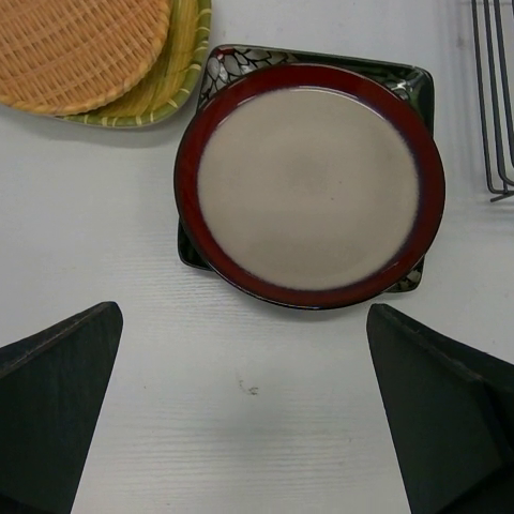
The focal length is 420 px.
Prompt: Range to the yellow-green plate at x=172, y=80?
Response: 34.6 cm.

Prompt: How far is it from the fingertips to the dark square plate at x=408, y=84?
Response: 28.1 cm.

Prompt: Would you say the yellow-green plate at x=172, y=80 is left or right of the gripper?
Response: Left.

